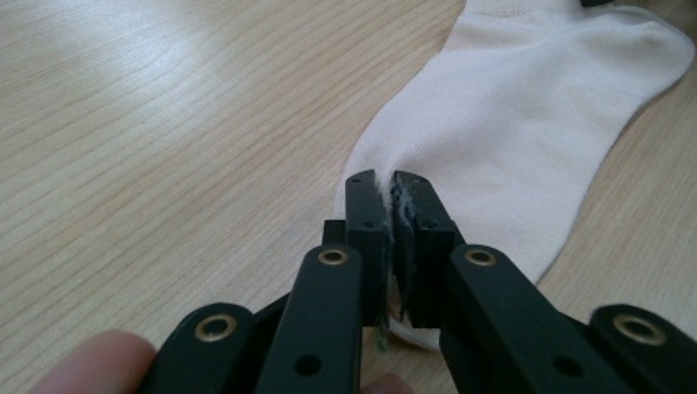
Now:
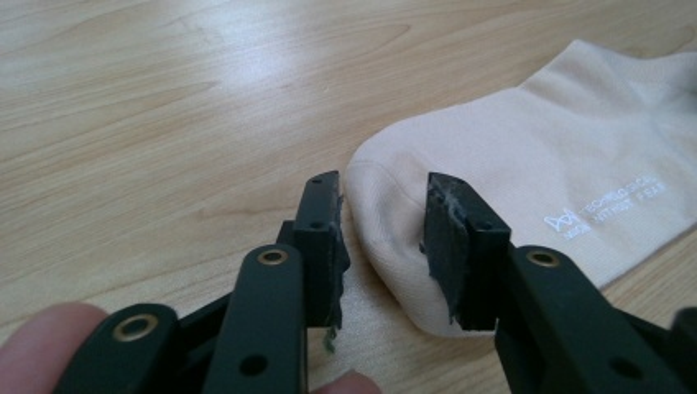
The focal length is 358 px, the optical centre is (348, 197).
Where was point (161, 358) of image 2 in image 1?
on the gripper
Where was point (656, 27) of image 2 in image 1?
out of view
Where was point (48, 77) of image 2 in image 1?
out of view
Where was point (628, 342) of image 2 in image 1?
on the gripper
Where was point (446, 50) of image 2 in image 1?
out of view
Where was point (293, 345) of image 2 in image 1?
on the gripper
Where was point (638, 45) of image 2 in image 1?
out of view
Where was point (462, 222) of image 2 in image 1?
on the gripper
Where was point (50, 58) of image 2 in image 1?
out of view
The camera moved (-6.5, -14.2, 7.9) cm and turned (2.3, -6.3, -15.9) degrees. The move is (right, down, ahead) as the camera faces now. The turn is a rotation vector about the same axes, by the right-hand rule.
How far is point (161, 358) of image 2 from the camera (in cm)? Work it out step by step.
In image 1: it moves with the camera, so can't triangulate
Depth by eye ≈ 5.2 cm
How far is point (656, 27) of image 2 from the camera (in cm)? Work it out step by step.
In image 1: out of view, so can't triangulate
Depth by eye ≈ 19.7 cm
